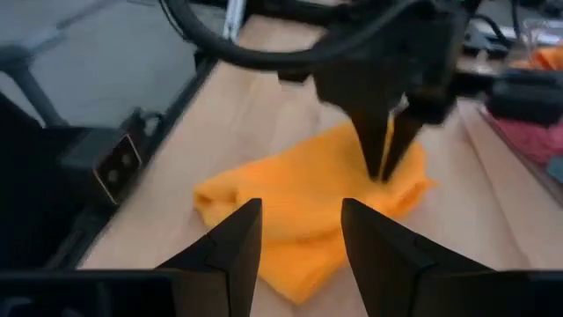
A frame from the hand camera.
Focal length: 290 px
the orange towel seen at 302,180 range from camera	254mm
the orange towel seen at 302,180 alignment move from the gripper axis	10mm to the right, then 49mm down
